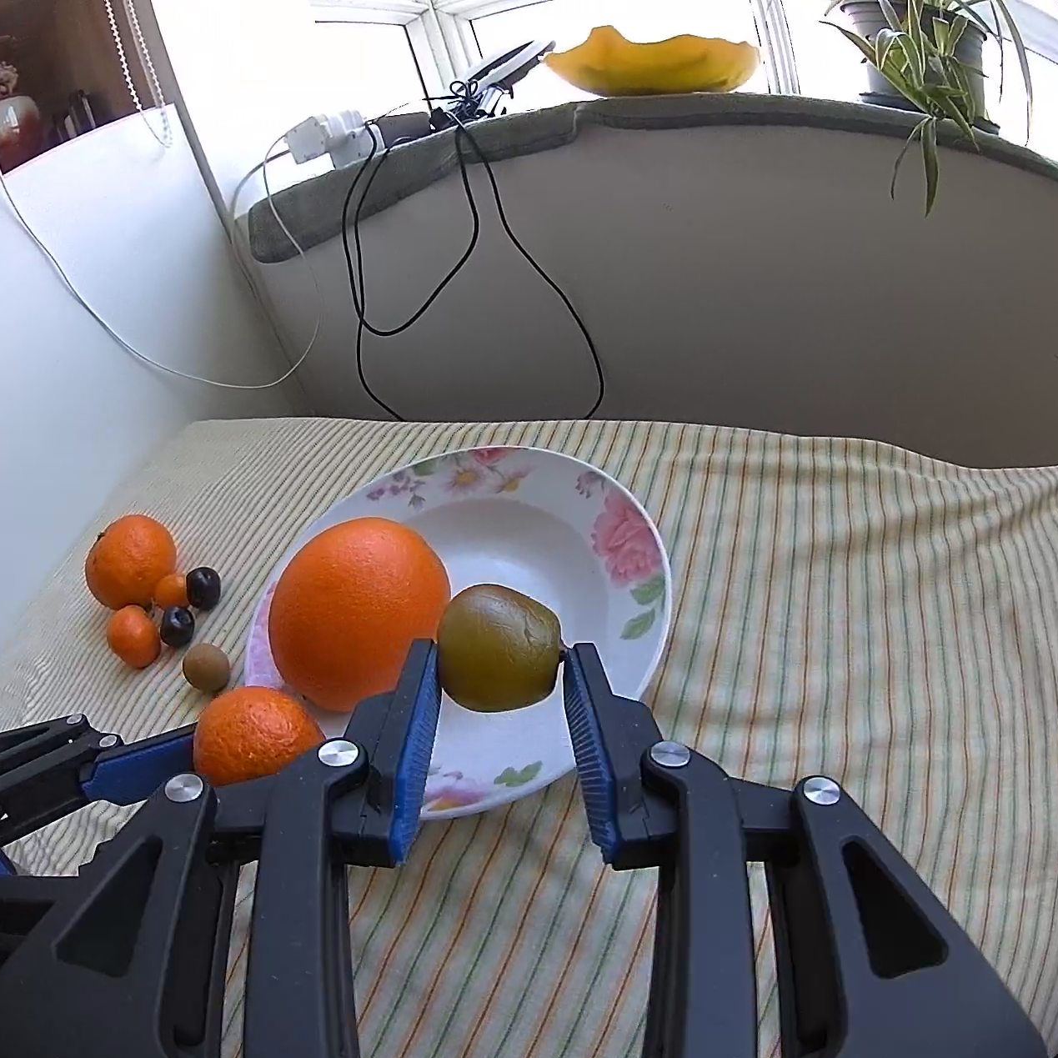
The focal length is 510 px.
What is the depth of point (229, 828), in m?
0.061
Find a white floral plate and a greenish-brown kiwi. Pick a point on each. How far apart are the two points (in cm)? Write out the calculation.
White floral plate: at (628, 634), depth: about 17.2 cm
Greenish-brown kiwi: at (500, 649), depth: about 11.1 cm
Gap in the image plane: about 4.6 cm
Depth gap = 17.2 - 11.1 = 6.1 cm
Distance = sqrt(gap in the image plane^2 + depth gap^2) = sqrt(4.6^2 + 6.1^2) = 7.6 cm
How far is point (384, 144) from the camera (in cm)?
42.2
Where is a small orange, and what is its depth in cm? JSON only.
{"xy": [257, 743], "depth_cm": 10.9}
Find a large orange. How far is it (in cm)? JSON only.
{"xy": [358, 609], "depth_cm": 16.5}
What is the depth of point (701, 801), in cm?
6.4
